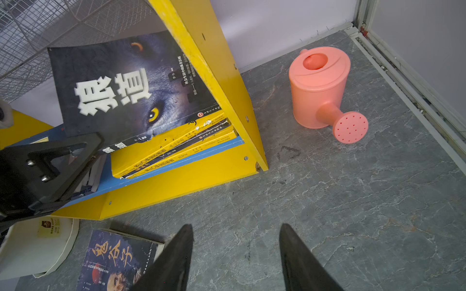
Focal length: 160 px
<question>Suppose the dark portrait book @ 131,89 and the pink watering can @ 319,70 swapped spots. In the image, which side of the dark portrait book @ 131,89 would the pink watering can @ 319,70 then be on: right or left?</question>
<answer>left</answer>
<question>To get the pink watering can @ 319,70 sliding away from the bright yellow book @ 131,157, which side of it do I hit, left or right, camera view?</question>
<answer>left</answer>
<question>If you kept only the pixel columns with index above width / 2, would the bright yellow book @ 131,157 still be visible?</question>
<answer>no</answer>
